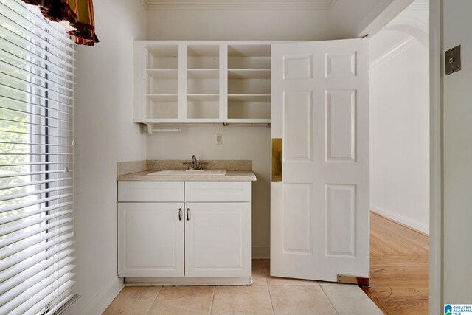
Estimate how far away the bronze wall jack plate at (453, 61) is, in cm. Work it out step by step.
Endpoints: (460, 44), (445, 75)
Physical size: about 16.0 cm
Apparent size = sqrt((460 - 445)^2 + (75 - 44)^2) = 34 px
Focal length: about 260 px
Distance from the camera = focal length * physical size / apparent size = 260 * 16.0 / 34 = 122.4 cm
